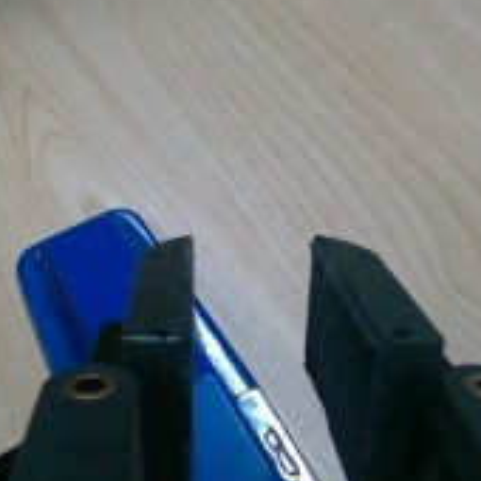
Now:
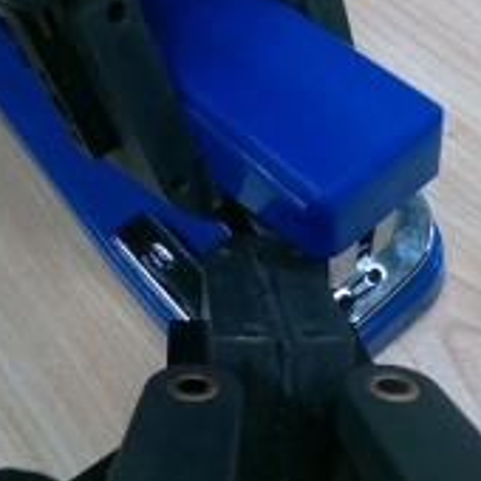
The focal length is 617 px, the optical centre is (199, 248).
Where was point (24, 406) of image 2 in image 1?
out of view
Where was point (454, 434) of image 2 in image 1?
on the gripper
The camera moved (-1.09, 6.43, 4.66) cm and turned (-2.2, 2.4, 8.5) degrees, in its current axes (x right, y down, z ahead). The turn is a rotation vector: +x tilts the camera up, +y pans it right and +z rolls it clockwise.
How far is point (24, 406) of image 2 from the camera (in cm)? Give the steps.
Match in image 1: out of view, so can't triangulate
Depth by eye ~ 12.5 cm
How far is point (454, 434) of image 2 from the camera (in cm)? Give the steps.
Match in image 1: it moves with the camera, so can't triangulate
Depth by eye ~ 5.3 cm
